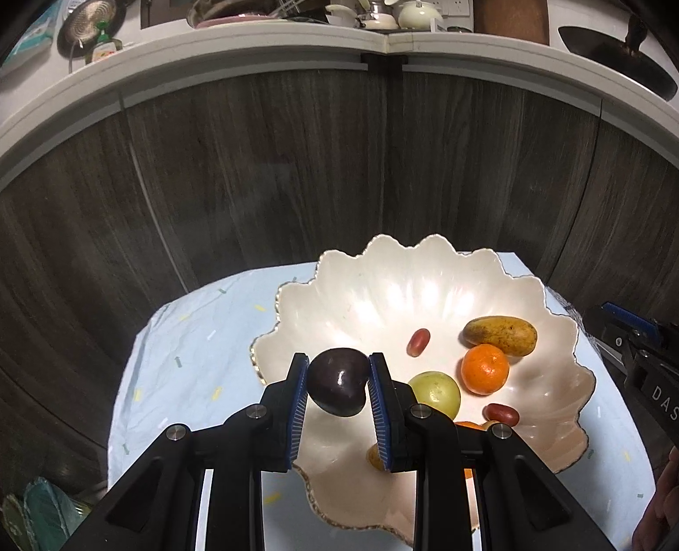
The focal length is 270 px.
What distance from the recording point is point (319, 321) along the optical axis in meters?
0.252

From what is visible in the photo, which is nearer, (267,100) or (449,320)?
(449,320)

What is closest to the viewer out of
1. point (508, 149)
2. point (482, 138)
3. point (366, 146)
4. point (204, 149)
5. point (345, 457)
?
point (345, 457)

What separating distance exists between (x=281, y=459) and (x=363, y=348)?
203mm

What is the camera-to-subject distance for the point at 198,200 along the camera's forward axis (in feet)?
1.082

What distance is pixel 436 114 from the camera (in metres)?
0.391

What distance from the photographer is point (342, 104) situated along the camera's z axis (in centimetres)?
40.2

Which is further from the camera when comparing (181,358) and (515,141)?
(515,141)

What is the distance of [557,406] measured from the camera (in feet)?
0.509

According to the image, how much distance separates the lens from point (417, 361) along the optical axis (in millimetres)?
244

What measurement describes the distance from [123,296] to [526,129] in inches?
25.11

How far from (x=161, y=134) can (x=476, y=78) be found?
0.453 m

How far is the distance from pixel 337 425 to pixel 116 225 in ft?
1.144

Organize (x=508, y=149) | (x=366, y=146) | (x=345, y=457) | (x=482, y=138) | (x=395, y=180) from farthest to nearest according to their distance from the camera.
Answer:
(x=395, y=180), (x=366, y=146), (x=482, y=138), (x=508, y=149), (x=345, y=457)

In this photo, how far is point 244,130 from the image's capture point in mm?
324

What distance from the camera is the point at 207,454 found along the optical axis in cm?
6.0

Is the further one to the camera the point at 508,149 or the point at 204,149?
the point at 508,149

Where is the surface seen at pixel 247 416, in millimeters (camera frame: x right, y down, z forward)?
(-28, 43, 71)

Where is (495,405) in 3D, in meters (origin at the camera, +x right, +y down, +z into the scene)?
(0.135, 0.109, 0.184)

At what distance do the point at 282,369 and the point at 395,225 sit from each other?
19.06 inches

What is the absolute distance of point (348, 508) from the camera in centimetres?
11.2

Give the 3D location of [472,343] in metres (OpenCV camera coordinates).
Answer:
(0.139, 0.070, 0.253)

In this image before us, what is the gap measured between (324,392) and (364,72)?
1.670 ft
